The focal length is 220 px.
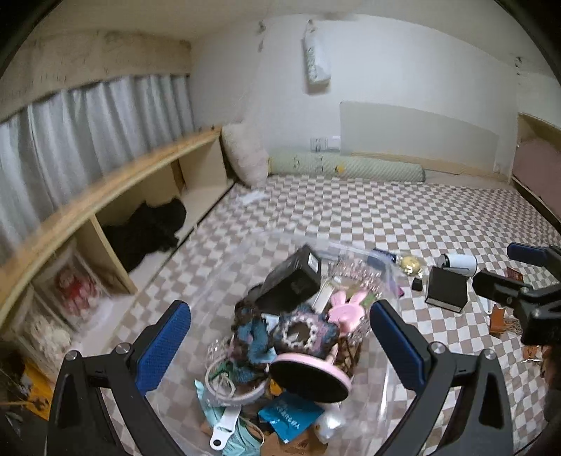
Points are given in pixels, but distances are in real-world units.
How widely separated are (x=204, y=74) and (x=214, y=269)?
1184mm

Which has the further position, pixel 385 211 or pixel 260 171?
pixel 260 171

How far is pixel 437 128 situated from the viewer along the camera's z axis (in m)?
0.888

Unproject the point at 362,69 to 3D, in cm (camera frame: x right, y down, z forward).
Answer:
(45.1, -91.5, 81.8)

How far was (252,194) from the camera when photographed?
3.161 ft

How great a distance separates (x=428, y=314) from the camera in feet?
1.353

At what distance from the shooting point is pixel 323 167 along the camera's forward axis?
1.089 m

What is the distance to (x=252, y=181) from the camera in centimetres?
101.7

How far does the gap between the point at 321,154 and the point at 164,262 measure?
3.148 feet

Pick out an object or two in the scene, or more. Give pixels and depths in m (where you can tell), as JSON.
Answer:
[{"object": "pink-rimmed round mirror", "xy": [310, 382]}, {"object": "black box", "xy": [291, 281], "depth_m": 0.303}]

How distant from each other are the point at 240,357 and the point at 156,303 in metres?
0.377

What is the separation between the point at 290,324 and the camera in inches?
10.60

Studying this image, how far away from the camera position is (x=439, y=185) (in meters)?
0.944

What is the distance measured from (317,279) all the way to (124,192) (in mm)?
784

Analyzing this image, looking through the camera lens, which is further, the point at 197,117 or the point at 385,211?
the point at 197,117

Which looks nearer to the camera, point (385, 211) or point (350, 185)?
point (385, 211)

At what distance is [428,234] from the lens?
0.648m

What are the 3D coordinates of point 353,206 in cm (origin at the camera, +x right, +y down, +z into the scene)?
(31.0, -14.0, 84.6)
